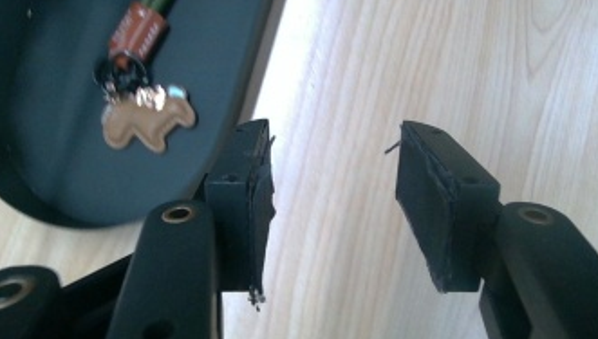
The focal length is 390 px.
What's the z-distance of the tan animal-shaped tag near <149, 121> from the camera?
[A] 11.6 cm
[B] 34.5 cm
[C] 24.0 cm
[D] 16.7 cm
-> C
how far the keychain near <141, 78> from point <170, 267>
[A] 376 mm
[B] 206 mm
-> B
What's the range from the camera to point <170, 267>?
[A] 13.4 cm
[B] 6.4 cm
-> B
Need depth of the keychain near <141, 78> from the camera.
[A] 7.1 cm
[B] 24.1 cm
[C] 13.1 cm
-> B
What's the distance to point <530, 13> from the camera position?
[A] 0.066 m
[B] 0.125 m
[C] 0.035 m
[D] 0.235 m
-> D
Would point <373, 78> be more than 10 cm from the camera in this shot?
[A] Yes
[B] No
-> A
